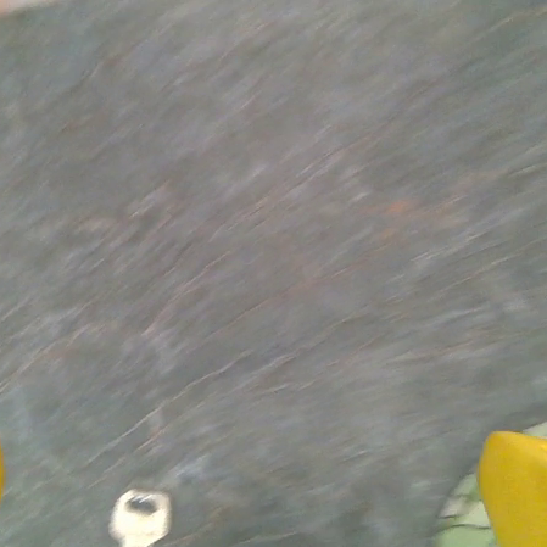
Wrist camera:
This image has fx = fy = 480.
Operator: how do i move the hand so it points straight at the silvery key, left/right and up/down
Robot: left 4.7 centimetres and down 12.5 centimetres
Operator: What's the remaining forward stroke to the silvery key?
Robot: 7.9 centimetres
